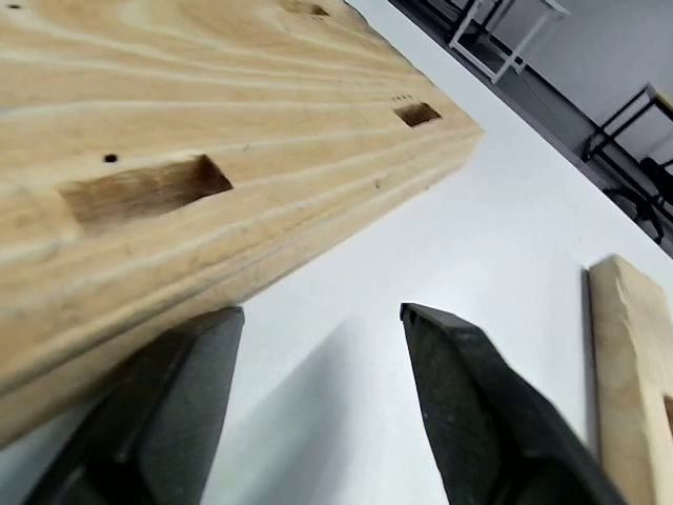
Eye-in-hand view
depth of the surface at x=408, y=165 (inches) ... 6
farther item, the surface at x=410, y=198 vs the surface at x=608, y=470 ... surface at x=410, y=198
measured depth of the surface at x=216, y=145 (inches) ... 4
farther from camera (the surface at x=360, y=418 vs the surface at x=633, y=378) ... surface at x=633, y=378
camera depth of the surface at x=590, y=405 (inches) ... 6
